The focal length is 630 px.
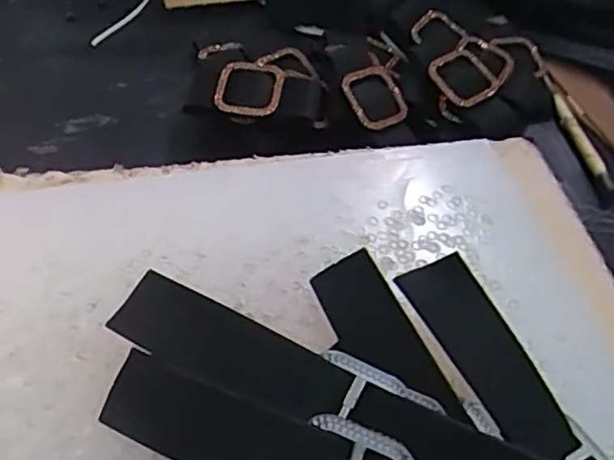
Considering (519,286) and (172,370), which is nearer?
(172,370)

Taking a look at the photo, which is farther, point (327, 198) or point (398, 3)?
point (398, 3)

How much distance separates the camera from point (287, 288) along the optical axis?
18.9 cm

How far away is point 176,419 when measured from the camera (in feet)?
0.497

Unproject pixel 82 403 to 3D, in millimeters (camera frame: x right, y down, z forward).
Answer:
(-58, 45, 161)

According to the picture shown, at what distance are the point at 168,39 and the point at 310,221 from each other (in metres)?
0.184

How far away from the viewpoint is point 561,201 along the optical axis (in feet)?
0.826

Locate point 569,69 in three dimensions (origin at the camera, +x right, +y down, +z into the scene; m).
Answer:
(0.144, -0.089, 0.347)

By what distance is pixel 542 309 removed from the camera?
19.8 cm

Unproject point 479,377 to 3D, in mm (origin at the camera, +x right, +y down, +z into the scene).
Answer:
(44, 38, 162)

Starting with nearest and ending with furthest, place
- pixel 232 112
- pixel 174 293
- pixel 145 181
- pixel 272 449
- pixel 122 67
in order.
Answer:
1. pixel 272 449
2. pixel 174 293
3. pixel 145 181
4. pixel 232 112
5. pixel 122 67

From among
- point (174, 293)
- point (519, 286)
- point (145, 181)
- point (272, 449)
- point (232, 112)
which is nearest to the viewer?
point (272, 449)

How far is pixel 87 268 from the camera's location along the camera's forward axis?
187 mm

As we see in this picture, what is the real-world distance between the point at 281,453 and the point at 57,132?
201 mm

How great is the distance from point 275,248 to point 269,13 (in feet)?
0.671

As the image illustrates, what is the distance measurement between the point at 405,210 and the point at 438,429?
86 millimetres

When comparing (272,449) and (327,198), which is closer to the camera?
(272,449)

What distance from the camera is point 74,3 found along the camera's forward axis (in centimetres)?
34.6

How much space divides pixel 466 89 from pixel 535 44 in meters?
0.080

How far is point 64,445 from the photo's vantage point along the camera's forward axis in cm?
15.4

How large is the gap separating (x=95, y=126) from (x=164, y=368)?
6.64 inches

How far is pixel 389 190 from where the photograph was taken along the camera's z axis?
21.6 centimetres

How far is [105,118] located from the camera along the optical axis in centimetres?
29.2
